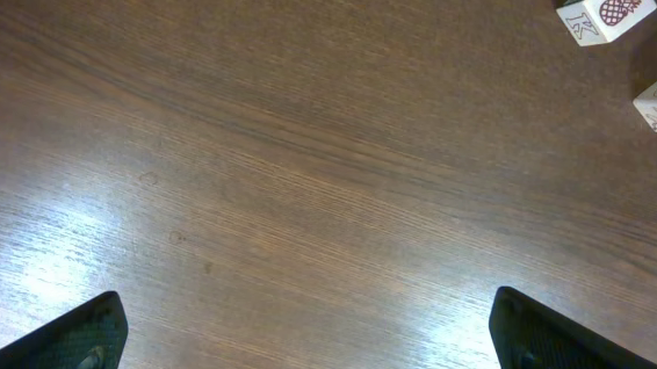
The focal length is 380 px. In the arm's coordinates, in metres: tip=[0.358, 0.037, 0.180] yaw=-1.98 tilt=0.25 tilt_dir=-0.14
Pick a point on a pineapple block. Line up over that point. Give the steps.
Pineapple block: pixel (609, 6)
Spot straight below the gripper: (327, 168)
Offset right in the picture ~ 0.162 m
Offset up in the picture ~ 0.105 m
Picture right, in the arm's axes = (cos(yaw), sin(yaw)) = (cos(-1.98), sin(-1.98)) = (-0.398, -0.917)
Picture up, in the arm's axes = (-sin(yaw), cos(yaw)) = (0.917, -0.398)
Move = offset right * picture right + offset up * picture up = 0.162 * (-0.398, -0.917) + 0.105 * (0.917, -0.398) = (0.032, -0.190) m
Target = tip + move = (0.358, 0.037) + (0.032, -0.190) = (0.390, -0.153) m
Distance to move = sqrt(0.032**2 + (-0.190)**2) = 0.193 m
Already lined up (within 0.02 m)? 0.193 >= 0.02, so no
